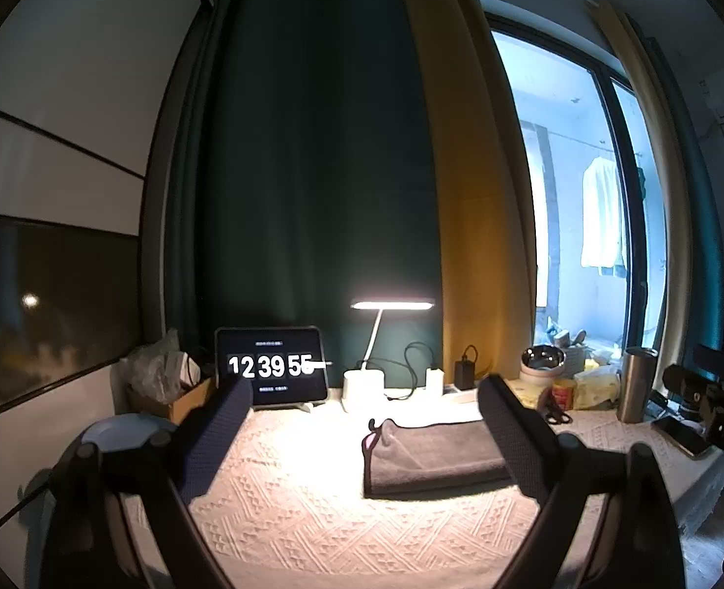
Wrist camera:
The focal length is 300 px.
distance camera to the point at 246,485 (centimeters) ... 34
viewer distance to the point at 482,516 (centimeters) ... 28
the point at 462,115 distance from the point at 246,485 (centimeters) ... 89
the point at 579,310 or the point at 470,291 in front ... point at 470,291
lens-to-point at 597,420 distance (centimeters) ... 45
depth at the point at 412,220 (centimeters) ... 69
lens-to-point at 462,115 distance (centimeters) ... 64
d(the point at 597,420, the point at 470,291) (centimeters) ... 45
